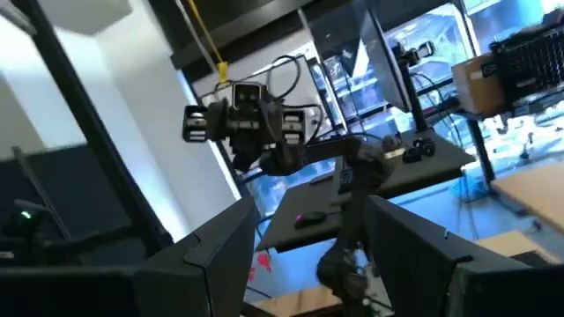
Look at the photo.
Q: What is the distance between the camera and the point at (83, 208)? (Unit: metres) Roughly is fine. Leave out the unit.
A: 2.2
Q: What is the Euclidean distance between the point at (236, 15) and the point at (58, 134)? (Unit: metres) Roughly is fine. Leave out the unit.
A: 2.1
Q: How far does the point at (236, 15) lie from the point of view of this shot? (Unit: metres) Roughly is fine. Leave out the unit.
A: 3.1
Q: Give me the range from the camera to the point at (104, 20). (Unit: metres) Roughly is fine. Leave out the unit.
A: 3.1
Q: The point at (475, 222) is how far from the camera? (Unit: metres) Roughly is fine. Leave out the unit.
A: 2.1
